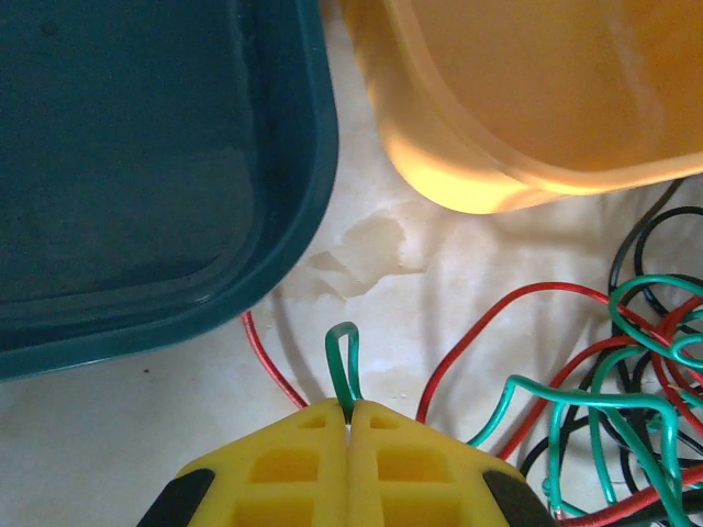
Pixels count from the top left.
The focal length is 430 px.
the spot at (x=142, y=79) camera distance: 16 cm
estimated depth of the spot at (x=134, y=271): 15 cm
deeper of the spot at (x=49, y=437) and the spot at (x=665, y=347): the spot at (x=665, y=347)
spatial distance the spot at (x=49, y=437) to the spot at (x=134, y=271): 6 cm
d(the spot at (x=173, y=163), the spot at (x=645, y=161)): 20 cm
